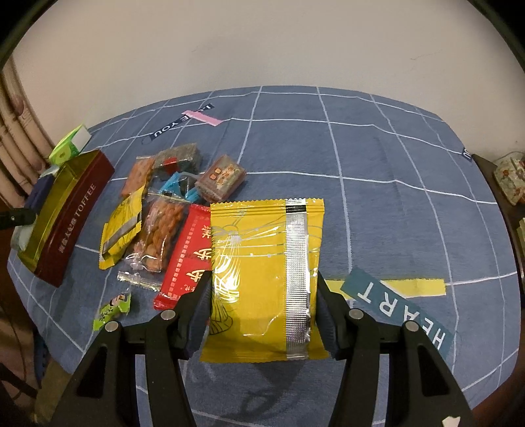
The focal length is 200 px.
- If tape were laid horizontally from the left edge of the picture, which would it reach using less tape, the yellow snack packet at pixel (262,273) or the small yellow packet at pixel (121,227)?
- the small yellow packet
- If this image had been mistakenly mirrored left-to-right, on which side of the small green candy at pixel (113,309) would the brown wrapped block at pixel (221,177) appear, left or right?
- left
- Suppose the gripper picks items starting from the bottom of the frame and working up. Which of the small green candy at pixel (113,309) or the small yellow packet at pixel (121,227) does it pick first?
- the small green candy
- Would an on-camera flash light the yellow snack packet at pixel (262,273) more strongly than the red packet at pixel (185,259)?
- yes
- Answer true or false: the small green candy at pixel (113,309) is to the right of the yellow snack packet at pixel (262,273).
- false
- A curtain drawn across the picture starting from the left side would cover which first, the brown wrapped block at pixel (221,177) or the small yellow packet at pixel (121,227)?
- the small yellow packet
